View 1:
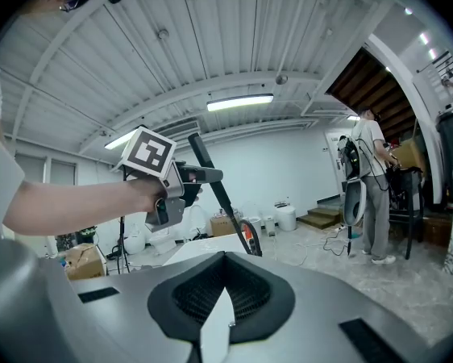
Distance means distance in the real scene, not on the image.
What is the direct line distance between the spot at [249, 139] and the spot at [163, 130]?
3.10 m.
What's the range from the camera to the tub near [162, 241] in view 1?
3.54 m.
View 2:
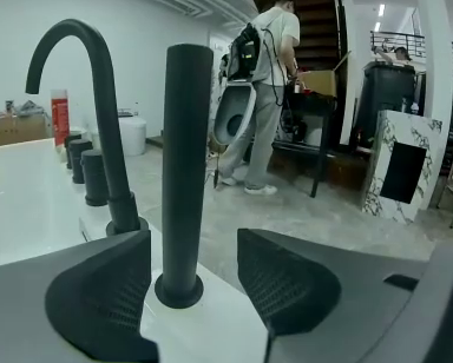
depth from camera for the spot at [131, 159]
2.85 m.
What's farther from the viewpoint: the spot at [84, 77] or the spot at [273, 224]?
The spot at [84, 77].
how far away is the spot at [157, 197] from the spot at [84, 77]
2.73 m.
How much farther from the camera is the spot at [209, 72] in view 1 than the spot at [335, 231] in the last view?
0.60 m.
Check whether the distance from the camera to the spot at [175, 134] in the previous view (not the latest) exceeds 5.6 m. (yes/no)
No.
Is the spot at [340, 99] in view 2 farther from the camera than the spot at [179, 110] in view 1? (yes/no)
No.
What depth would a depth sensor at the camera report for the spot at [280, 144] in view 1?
4.49 m.
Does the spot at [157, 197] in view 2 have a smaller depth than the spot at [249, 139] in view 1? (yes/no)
Yes.
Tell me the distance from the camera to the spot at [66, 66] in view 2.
1.93 m.
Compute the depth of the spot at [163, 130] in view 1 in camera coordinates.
3.54 m.
